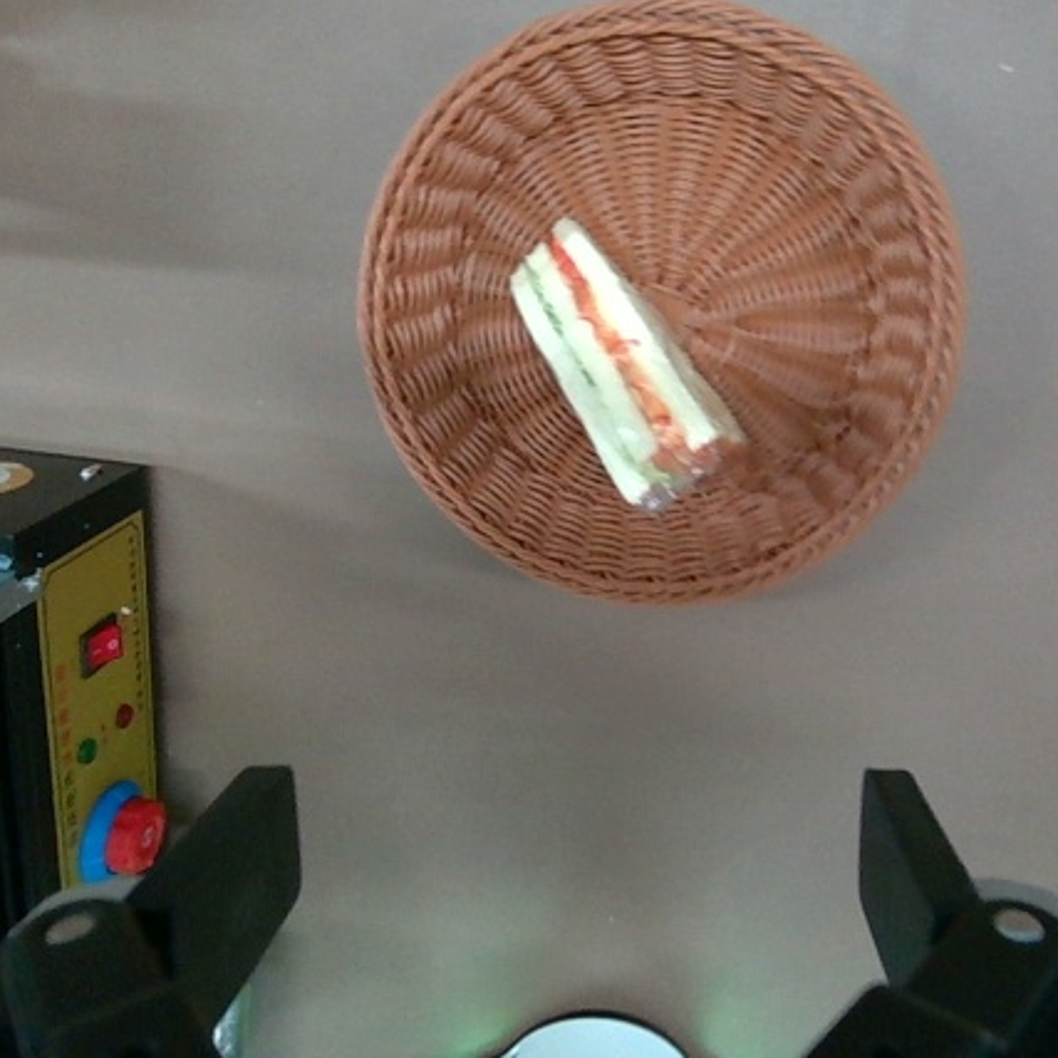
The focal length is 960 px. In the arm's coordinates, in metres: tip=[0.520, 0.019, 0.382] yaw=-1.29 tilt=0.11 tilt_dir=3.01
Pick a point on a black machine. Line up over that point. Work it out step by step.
Black machine: pixel (11, 635)
Going straight down, the gripper lands at: (652, 438)
Gap right in the picture ~ -0.298 m
Gap up in the picture ~ -0.091 m
Picture right, in the arm's axes = (cos(yaw), sin(yaw)) = (cos(-1.29), sin(-1.29)) = (0.277, -0.961)
Picture up, in the arm's axes = (-sin(yaw), cos(yaw)) = (0.961, 0.277)
Move = gap right * picture right + gap up * picture up = -0.298 * (0.277, -0.961) + (-0.091) * (0.961, 0.277) = (-0.170, 0.261) m
Target = tip + move = (0.520, 0.019) + (-0.170, 0.261) = (0.350, 0.280) m
Length of the move = sqrt((-0.170)**2 + 0.261**2) = 0.311 m
Lined up before moving (within 0.02 m)? 0.311 >= 0.02, so no
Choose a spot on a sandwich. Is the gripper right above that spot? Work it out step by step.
Sandwich: pixel (625, 365)
Going straight down, the gripper lands at: (652, 438)
Gap right in the picture ~ -0.014 m
Gap up in the picture ~ 0.028 m
Picture right, in the arm's axes = (cos(yaw), sin(yaw)) = (cos(-1.29), sin(-1.29)) = (0.277, -0.961)
Picture up, in the arm's axes = (-sin(yaw), cos(yaw)) = (0.961, 0.277)
Move = gap right * picture right + gap up * picture up = -0.014 * (0.277, -0.961) + 0.028 * (0.961, 0.277) = (0.023, 0.021) m
Target = tip + move = (0.520, 0.019) + (0.023, 0.021) = (0.543, 0.040) m
Length of the move = sqrt(0.023**2 + 0.021**2) = 0.031 m
Lined up (within 0.02 m)? 0.031 >= 0.02, so no
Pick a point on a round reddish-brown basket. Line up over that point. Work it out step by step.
Round reddish-brown basket: pixel (853, 189)
Going straight down, the gripper lands at: (652, 438)
Gap right in the picture ~ 0.097 m
Gap up in the picture ~ 0.104 m
Picture right, in the arm's axes = (cos(yaw), sin(yaw)) = (cos(-1.29), sin(-1.29)) = (0.277, -0.961)
Picture up, in the arm's axes = (-sin(yaw), cos(yaw)) = (0.961, 0.277)
Move = gap right * picture right + gap up * picture up = 0.097 * (0.277, -0.961) + 0.104 * (0.961, 0.277) = (0.127, -0.064) m
Target = tip + move = (0.520, 0.019) + (0.127, -0.064) = (0.647, -0.045) m
Length of the move = sqrt(0.127**2 + (-0.064)**2) = 0.142 m
Lined up before moving (within 0.02 m)? 0.142 >= 0.02, so no
